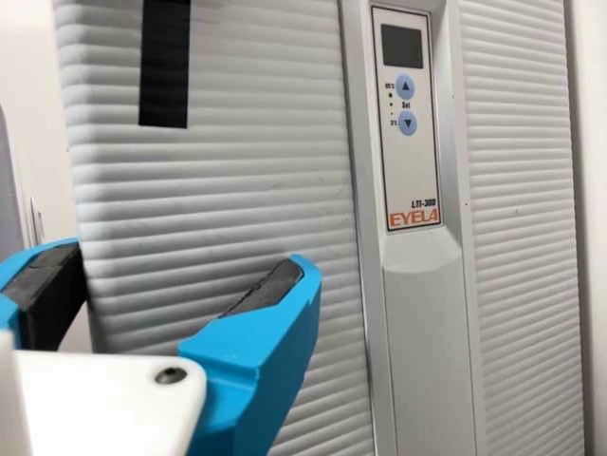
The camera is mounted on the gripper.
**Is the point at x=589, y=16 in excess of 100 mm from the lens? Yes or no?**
Yes.

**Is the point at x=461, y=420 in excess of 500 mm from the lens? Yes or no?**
No.

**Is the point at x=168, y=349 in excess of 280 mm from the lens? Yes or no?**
No.

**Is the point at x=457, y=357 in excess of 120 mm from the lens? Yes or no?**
Yes.

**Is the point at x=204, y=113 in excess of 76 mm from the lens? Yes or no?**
Yes.

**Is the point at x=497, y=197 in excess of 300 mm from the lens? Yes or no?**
No.

